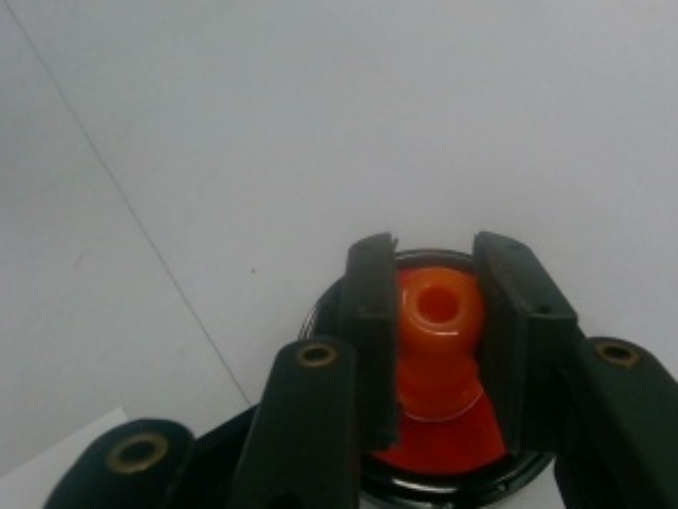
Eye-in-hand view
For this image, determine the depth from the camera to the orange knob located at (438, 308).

0.093 m

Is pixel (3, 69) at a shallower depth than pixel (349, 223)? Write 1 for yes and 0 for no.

0

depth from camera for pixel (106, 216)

0.181 m

